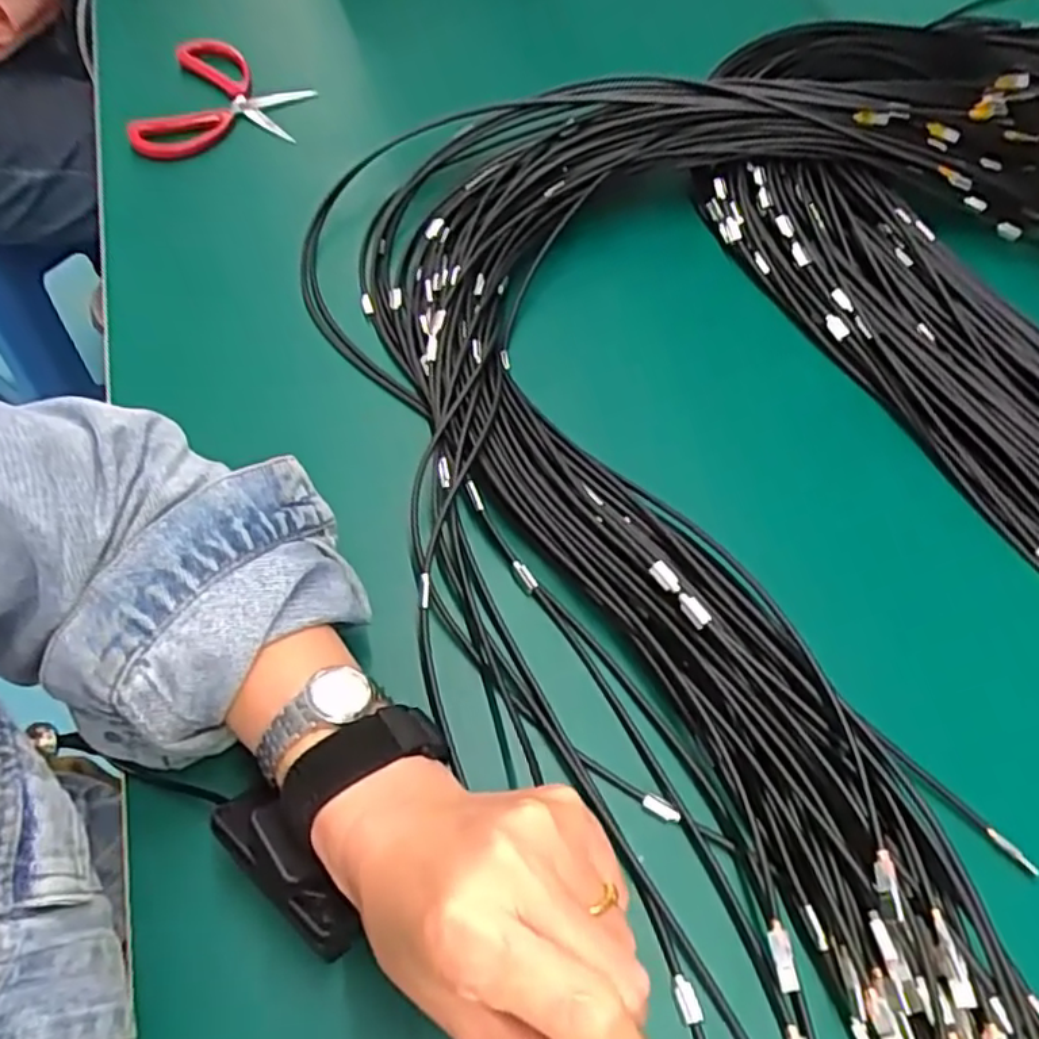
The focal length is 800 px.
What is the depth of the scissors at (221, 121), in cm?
61.0
